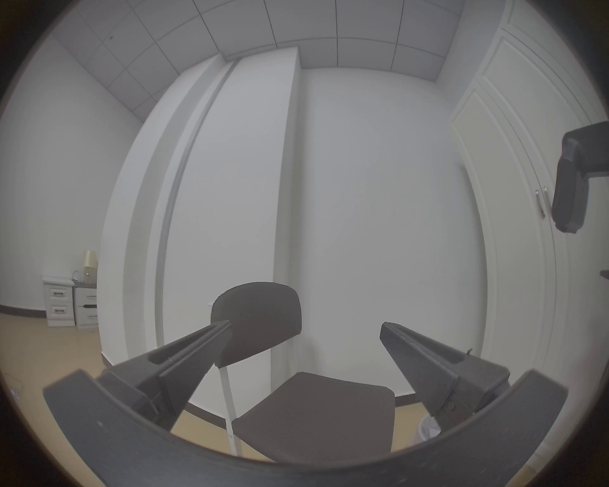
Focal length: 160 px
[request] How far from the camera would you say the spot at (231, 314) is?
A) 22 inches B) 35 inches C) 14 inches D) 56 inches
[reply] C
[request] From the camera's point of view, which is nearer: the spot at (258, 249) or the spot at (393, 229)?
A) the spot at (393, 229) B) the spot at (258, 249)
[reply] B
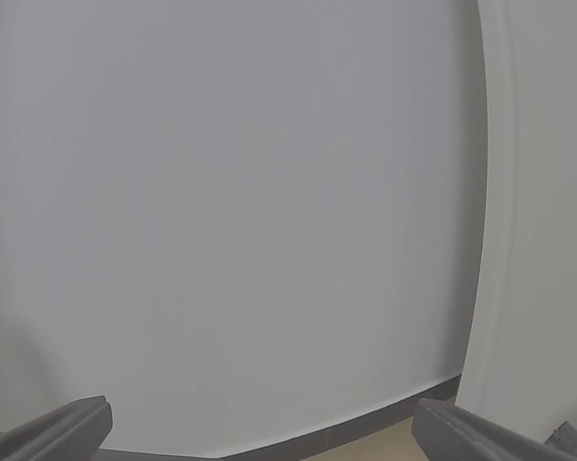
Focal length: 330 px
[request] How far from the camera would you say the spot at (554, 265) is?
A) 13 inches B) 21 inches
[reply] B
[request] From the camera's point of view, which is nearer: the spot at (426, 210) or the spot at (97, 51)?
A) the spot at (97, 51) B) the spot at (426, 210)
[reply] A
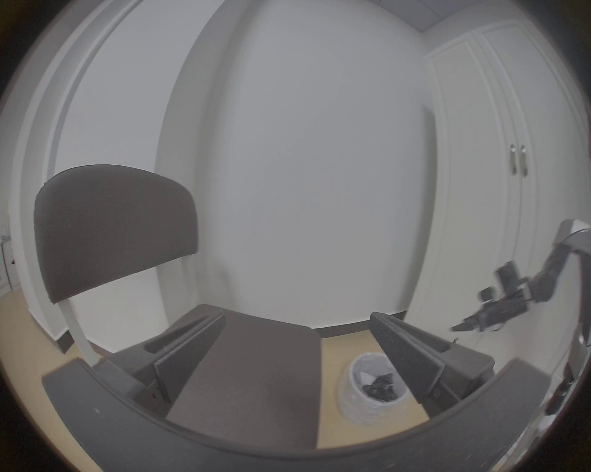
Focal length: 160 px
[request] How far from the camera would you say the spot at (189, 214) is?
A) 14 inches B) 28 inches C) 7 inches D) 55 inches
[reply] A
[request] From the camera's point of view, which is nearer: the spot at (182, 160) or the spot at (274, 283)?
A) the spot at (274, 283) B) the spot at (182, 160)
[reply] B
